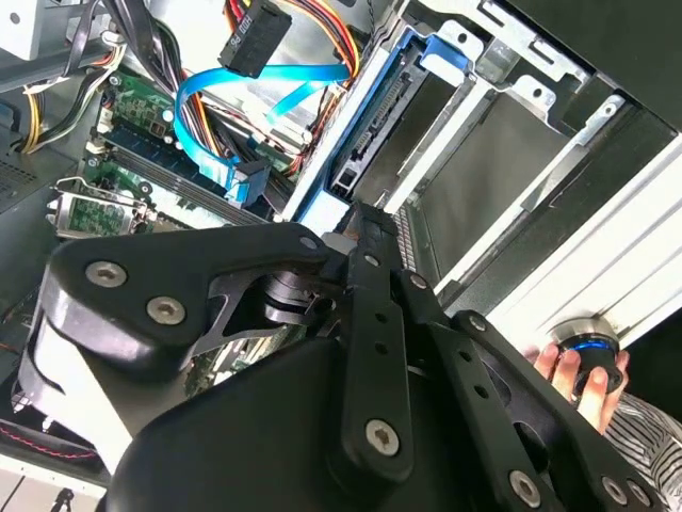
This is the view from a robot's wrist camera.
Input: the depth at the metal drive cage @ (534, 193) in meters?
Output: Maybe 0.171 m.
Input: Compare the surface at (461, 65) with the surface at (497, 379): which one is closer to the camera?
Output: The surface at (497, 379).
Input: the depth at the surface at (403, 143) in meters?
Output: Depth: 0.178 m.
